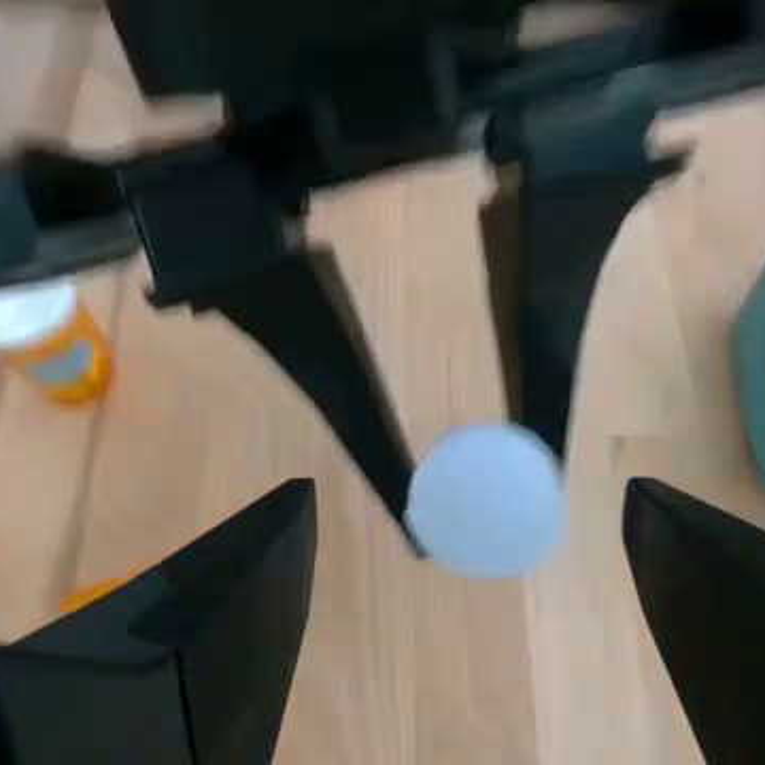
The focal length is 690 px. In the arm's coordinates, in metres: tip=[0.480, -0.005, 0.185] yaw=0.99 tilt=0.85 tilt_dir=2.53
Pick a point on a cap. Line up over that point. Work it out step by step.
Cap: pixel (485, 500)
Going straight down, the gripper lands at: (463, 518)
Gap right in the image ≈ 0.004 m
Gap up in the image ≈ 0.003 m
Image right, in the arm's axes = (cos(yaw), sin(yaw)) = (cos(0.99), sin(0.99)) = (0.549, 0.836)
Image up, in the arm's axes = (-sin(yaw), cos(yaw)) = (-0.836, 0.549)
Move = gap right × image right + gap up × image up = 0.004 × (0.549, 0.836) + 0.003 × (-0.836, 0.549) = (0.000, 0.005) m
New position = tip + move = (0.480, -0.005) + (0.000, 0.005) = (0.480, 0.000) m
Distance to move = √(0.000² + 0.005²) = 0.005 m
Lined up before moving (within 0.02 m)? 0.005 < 0.02, so yes
